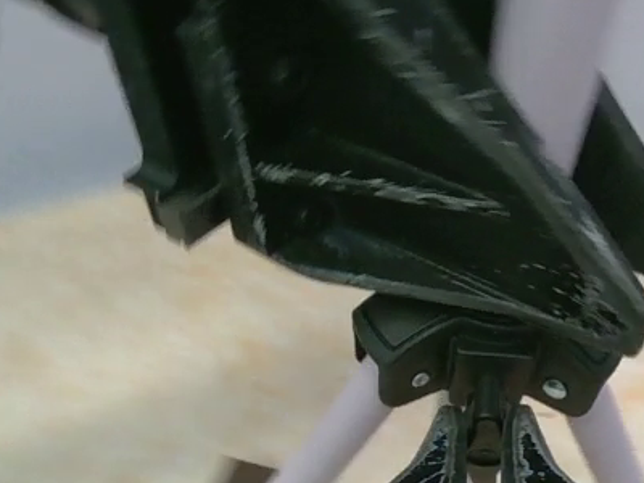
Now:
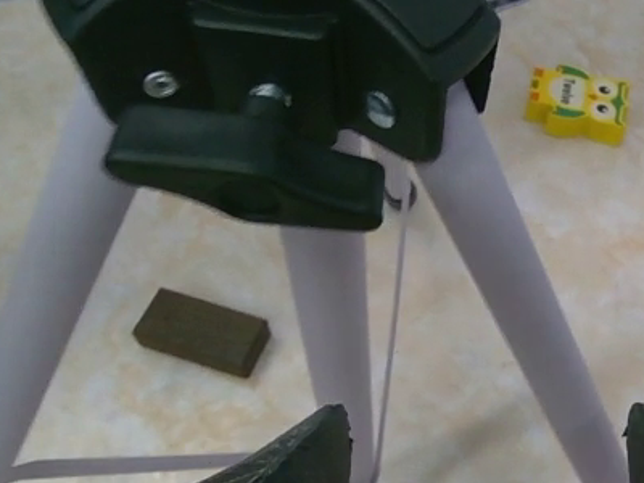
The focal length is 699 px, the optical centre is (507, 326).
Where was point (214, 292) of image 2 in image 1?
[274, 456]
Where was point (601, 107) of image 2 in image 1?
hidden
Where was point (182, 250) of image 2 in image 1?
[242, 418]
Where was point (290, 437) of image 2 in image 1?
on the gripper
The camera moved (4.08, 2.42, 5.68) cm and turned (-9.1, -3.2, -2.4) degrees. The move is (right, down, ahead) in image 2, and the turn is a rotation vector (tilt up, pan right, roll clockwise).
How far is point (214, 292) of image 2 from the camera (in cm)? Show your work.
In image 1: (274, 456)
Lens distortion: small
Without the rotation = (274, 456) rotated by (9.1, 3.2, 2.4) degrees = (317, 334)
Parallax in x = 317 - 214 = 103 px
Pixels from centre = 317 - 507 = -190 px
Depth = (focal length * move right - pixels from centre * move ahead) / parallax = (699 * 4.08 - (-190) * 5.68) / 103 = (2851.92 - (-1079.2)) / 103 = 3931.12 / 103 = 38.2 cm
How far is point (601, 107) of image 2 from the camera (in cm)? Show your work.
In image 1: hidden, so can't triangulate
Estimated depth ~ 47.7 cm
